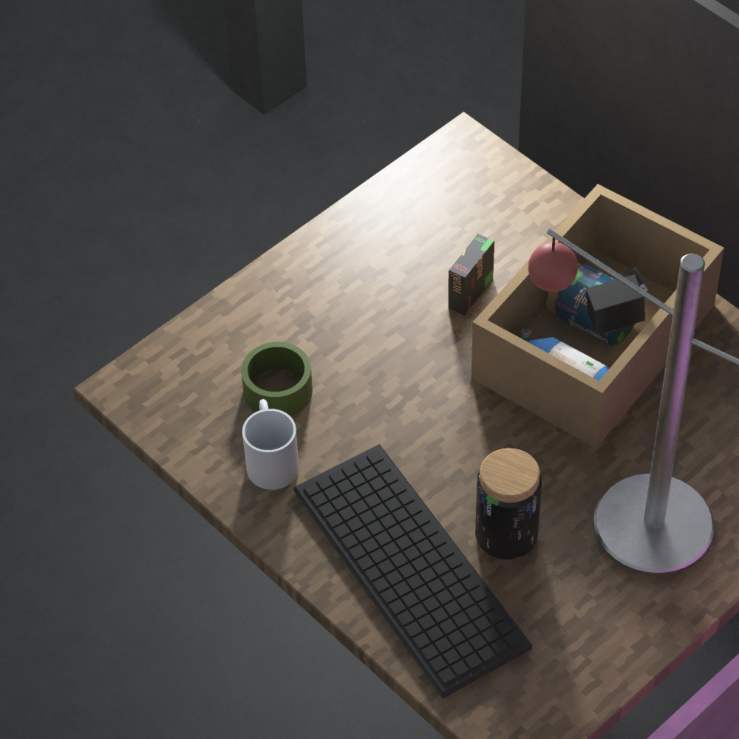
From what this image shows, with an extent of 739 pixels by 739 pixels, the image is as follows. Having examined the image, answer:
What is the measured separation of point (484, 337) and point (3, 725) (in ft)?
3.880

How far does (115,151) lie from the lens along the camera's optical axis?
4.249 meters

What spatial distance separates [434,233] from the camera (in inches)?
119.42

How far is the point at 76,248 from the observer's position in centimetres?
409.3

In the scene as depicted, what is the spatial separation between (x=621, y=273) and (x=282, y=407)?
0.527 meters

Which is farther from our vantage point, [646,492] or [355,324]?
[355,324]

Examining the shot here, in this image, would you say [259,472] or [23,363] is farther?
[23,363]

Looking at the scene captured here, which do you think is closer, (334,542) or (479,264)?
(334,542)

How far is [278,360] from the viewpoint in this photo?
9.430 ft

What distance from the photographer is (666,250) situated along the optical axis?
9.527 feet

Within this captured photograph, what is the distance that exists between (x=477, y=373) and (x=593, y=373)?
16.3cm

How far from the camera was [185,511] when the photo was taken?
3713 mm

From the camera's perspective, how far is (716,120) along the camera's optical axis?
116.73 inches

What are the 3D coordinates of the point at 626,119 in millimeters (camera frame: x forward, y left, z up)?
(3125, -376, 367)

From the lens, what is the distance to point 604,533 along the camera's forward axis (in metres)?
2.698

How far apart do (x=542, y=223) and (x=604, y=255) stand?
0.105 m

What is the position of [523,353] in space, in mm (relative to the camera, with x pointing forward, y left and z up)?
(2753, -199, 21)

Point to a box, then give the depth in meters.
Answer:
(615, 305), 2.769 meters
